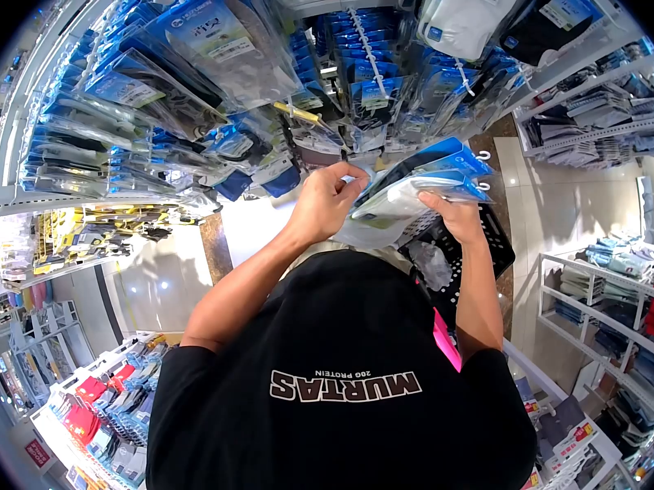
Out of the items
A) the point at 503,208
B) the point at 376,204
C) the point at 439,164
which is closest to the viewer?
the point at 439,164

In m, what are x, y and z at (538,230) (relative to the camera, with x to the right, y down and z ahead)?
(1.589, -0.146, 1.389)

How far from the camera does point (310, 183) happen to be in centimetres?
30.6

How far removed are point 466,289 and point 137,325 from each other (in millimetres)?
3116

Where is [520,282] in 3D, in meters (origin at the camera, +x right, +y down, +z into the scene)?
(1.447, 0.254, 1.451)

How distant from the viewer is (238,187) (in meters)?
0.833

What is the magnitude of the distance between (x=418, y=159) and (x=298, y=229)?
178mm

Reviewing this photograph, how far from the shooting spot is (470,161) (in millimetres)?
254

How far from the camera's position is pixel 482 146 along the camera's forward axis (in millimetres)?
1301

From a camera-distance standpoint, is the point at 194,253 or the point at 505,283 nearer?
the point at 505,283

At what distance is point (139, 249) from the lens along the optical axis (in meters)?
1.906

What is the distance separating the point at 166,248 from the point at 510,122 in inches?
114.83

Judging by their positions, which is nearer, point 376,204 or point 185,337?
point 185,337

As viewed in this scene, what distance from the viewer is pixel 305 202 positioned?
1.001ft

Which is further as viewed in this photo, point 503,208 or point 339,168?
point 503,208

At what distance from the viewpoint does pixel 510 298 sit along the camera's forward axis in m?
1.496

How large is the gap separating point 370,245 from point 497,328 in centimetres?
28.4

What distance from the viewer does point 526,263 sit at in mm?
1437

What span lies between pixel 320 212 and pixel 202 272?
5.752 ft

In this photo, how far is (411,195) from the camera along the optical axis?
0.352 m

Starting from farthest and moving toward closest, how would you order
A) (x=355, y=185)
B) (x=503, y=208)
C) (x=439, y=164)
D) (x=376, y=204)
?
(x=503, y=208) > (x=376, y=204) > (x=355, y=185) > (x=439, y=164)

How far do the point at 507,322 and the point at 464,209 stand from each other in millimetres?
1810

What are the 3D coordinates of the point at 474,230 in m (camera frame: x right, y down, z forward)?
(0.224, -0.025, 0.333)
